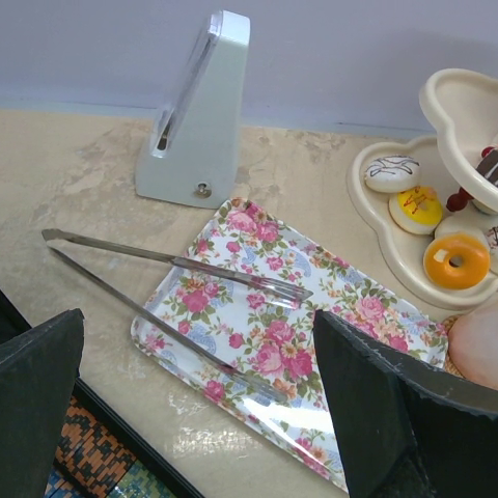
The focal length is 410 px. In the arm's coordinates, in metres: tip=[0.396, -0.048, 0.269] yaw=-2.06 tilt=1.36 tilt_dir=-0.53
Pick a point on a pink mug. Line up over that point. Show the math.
Pink mug: at (497, 341)
Going straight down, the gripper lands at: (154, 414)
Error right in the image ≈ 0.317 m
Error up in the image ≈ 0.061 m
Image right, in the arm's axes = (cos(yaw), sin(yaw)) = (cos(-2.06), sin(-2.06)) = (-0.470, -0.883)
Image up, in the arm's axes = (-sin(yaw), cos(yaw)) = (0.883, -0.470)
Move = error right × image right + error up × image up = 0.317 × (-0.470, -0.883) + 0.061 × (0.883, -0.470) = (-0.095, -0.309) m
Goal = tip + move = (0.396, -0.048) + (-0.095, -0.309) = (0.301, -0.357) m
Distance to move = √((-0.095)² + (-0.309)²) = 0.323 m
Lined up already (within 0.02 m)? 0.323 ≥ 0.02, so no
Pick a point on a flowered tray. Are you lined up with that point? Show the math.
Flowered tray: at (257, 332)
Going straight down, the gripper lands at: (154, 414)
Error right in the image ≈ 0.099 m
Error up in the image ≈ 0.081 m
Image right, in the arm's axes = (cos(yaw), sin(yaw)) = (cos(-2.06), sin(-2.06)) = (-0.470, -0.883)
Image up, in the arm's axes = (-sin(yaw), cos(yaw)) = (0.883, -0.470)
Move = error right × image right + error up × image up = 0.099 × (-0.470, -0.883) + 0.081 × (0.883, -0.470) = (0.025, -0.125) m
Goal = tip + move = (0.396, -0.048) + (0.025, -0.125) = (0.421, -0.173) m
Distance to move = √(0.025² + (-0.125)²) = 0.127 m
Lined up (within 0.02 m)? 0.127 ≥ 0.02, so no
